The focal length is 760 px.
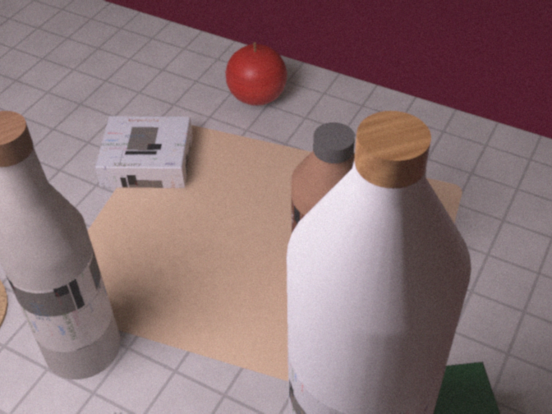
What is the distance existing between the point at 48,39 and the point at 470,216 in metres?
0.528

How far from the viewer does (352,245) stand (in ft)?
1.072

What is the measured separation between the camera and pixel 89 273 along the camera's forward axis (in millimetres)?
521

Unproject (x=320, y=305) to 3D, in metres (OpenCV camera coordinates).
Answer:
(0.020, 0.045, 0.343)

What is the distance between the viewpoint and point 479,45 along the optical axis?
2.172 meters

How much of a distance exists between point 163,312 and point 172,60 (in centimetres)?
34.4

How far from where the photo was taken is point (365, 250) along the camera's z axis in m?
0.324

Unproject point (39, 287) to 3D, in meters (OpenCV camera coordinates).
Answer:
(-0.155, 0.053, 0.499)

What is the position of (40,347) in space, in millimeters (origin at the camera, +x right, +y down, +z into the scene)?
(-176, 105, 569)

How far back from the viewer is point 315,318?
349 millimetres

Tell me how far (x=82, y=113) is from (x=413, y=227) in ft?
1.821

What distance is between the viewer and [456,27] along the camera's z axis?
2234 millimetres

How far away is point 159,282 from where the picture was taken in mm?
648

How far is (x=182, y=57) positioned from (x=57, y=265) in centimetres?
42.7

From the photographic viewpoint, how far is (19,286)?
502 millimetres

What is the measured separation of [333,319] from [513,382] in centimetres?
29.5

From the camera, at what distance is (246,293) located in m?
0.638

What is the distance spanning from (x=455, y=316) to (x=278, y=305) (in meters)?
0.287
